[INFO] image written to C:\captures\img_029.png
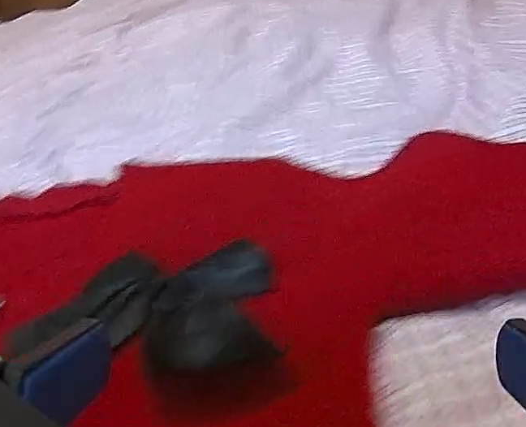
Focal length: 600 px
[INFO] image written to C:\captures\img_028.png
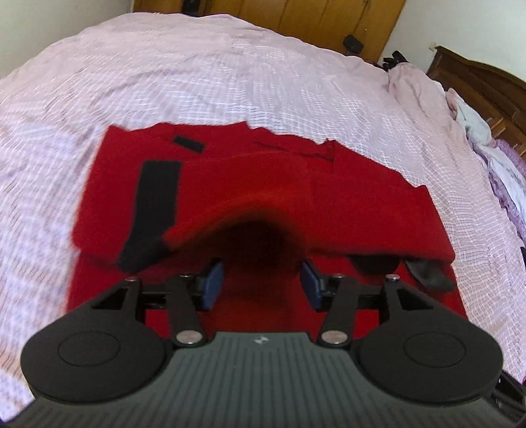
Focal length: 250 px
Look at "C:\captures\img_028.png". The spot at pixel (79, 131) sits ten inches from the camera.
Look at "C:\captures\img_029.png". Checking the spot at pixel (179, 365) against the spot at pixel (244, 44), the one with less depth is the spot at pixel (179, 365).
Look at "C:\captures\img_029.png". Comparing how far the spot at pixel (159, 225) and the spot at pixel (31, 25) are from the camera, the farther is the spot at pixel (31, 25).
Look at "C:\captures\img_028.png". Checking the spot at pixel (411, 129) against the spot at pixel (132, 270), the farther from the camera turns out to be the spot at pixel (411, 129).
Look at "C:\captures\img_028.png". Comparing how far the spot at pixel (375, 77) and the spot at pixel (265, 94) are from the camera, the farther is the spot at pixel (375, 77).
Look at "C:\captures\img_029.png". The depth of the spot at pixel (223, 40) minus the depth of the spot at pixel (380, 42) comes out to six inches.
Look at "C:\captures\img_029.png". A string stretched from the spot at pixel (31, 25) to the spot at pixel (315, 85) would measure forty inches.
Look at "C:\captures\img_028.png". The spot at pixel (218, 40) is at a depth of twenty-six inches.
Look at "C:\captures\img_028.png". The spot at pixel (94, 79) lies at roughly thirteen inches from the camera.
